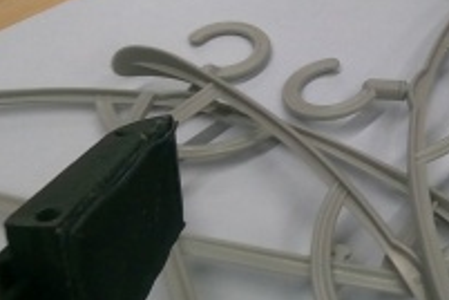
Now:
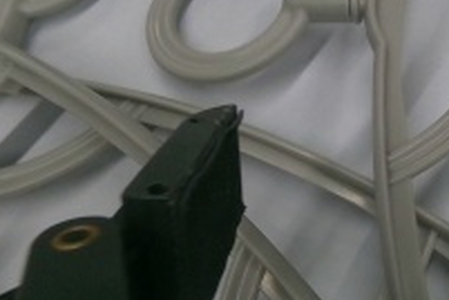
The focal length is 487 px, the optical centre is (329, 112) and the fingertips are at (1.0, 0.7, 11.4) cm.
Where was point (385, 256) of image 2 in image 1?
[414, 212]
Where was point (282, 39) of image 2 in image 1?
[361, 102]
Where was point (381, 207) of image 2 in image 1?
[411, 188]
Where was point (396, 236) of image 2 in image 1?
[419, 201]
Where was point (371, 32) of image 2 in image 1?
[410, 102]
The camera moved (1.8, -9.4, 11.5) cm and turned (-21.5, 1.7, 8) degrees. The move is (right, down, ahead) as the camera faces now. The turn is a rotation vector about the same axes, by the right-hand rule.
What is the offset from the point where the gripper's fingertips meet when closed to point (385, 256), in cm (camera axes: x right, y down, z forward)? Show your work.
Same point in image 1: (414, 212)
Lens distortion: small
Corrected for the turn = (414, 212) rotated by (21.5, -1.7, -8) degrees = (399, 16)
Shift in y = 16 - 256 = -240 px
Pixels from centre = 16 - 112 = -96 px
Depth = (focal length × move down - pixels from centre × move ahead) / shift = (487 × (-9.4) - (-96) × 11.5) / (-240) = (-4577.8 - (-1104)) / (-240) = -3473.8 / (-240) = 14.5 cm
Right of the camera = (x - centre x) × depth / focal length = (385 - 329) × 14.5 / 487 = 1.7 cm
Down from the camera = (y - centre y) × depth / focal length = (256 - 112) × 14.5 / 487 = 4.3 cm
Offset = (right, down, depth) - fingertips = (1.7, 4.3, 14.5) - (1.0, 0.7, 11.4) = (0.7, 3.6, 3.1) cm
Would the fingertips close on that exact spot? no
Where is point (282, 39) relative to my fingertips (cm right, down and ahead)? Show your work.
Same point in image 1: (361, 102)
Lens distortion: small
Corrected for the turn = (361, 102) rotated by (21.5, -1.7, -8) degrees = (333, -95)
Shift in y = -95 - 39 = -134 px
Pixels from centre = -95 - 112 = -207 px
Depth = (focal length × move down - pixels from centre × move ahead) / shift = (487 × (-9.4) - (-207) × 11.5) / (-134) = (-4577.8 - (-2380.5)) / (-134) = -2197.3 / (-134) = 16.4 cm
Right of the camera = (x - centre x) × depth / focal length = (282 - 329) × 16.4 / 487 = -1.6 cm
Down from the camera = (y - centre y) × depth / focal length = (39 - 112) × 16.4 / 487 = -2.5 cm
Offset = (right, down, depth) - fingertips = (-1.6, -2.5, 16.4) - (1.0, 0.7, 11.4) = (-2.6, -3.2, 5.0) cm
Would the fingertips close on that exact spot? no
